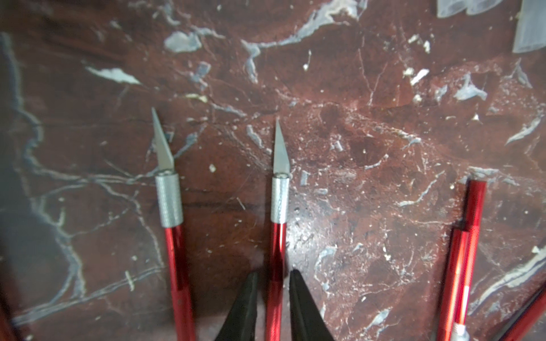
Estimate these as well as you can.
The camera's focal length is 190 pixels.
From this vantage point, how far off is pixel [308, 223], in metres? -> 0.100 metres
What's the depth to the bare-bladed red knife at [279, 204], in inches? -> 3.4 inches
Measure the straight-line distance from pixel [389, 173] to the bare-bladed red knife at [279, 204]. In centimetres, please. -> 6.8 centimetres
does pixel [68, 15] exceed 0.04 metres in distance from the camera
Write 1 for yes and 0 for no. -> 1
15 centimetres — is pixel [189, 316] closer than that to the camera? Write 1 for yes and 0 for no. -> 1
